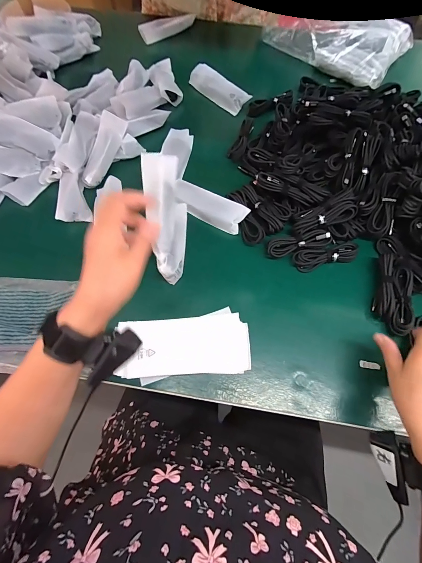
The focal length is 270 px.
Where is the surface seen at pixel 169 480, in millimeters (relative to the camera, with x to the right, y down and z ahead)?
(-35, 168, 231)

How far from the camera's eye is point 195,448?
0.37m

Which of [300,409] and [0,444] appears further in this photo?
[300,409]

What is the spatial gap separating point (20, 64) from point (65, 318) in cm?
57.4

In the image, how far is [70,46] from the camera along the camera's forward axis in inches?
26.43

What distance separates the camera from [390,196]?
1.551ft

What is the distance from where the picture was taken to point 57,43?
661 mm

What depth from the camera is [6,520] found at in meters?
0.21

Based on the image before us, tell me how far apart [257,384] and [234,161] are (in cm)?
44.2

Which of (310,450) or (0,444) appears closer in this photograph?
(0,444)

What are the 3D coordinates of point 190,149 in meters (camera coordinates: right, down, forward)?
(-0.044, -0.279, 0.575)

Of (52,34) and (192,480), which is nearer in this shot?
(192,480)

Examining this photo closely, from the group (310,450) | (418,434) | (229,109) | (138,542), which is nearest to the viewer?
(138,542)

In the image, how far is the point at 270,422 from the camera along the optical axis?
491 mm

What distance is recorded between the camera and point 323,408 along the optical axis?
380mm

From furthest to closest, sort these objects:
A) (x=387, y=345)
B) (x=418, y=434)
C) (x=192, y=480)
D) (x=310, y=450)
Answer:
(x=310, y=450)
(x=387, y=345)
(x=418, y=434)
(x=192, y=480)

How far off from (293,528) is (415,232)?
1.502ft

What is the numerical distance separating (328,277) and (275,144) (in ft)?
0.99

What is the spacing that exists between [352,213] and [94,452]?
579 mm

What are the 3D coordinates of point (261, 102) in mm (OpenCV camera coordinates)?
(115, -404, 615)

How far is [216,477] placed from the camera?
9.57 inches

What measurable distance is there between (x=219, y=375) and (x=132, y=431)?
164 millimetres

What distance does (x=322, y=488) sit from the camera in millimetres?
482
